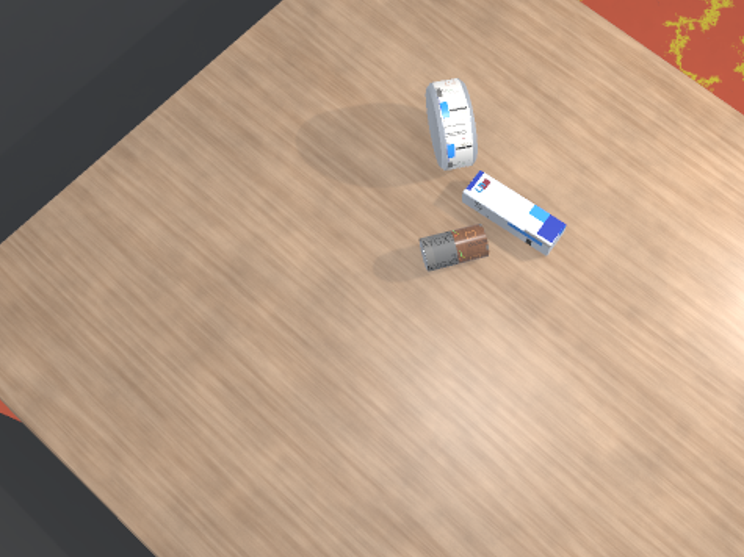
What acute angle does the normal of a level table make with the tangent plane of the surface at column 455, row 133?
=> 47°.
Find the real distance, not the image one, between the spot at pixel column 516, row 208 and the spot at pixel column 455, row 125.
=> 101 millimeters.
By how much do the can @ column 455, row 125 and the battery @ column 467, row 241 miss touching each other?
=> 59 millimeters.
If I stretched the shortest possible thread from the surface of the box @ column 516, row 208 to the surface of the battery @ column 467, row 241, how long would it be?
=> 17 millimeters.
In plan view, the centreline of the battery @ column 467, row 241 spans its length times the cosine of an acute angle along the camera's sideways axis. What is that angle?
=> 14°.
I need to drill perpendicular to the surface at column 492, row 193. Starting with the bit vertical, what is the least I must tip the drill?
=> 0°.
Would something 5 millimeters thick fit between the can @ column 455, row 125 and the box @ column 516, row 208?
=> Yes.
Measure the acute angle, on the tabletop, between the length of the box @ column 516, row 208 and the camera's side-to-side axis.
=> 37°.
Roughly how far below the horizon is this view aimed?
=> 68°.
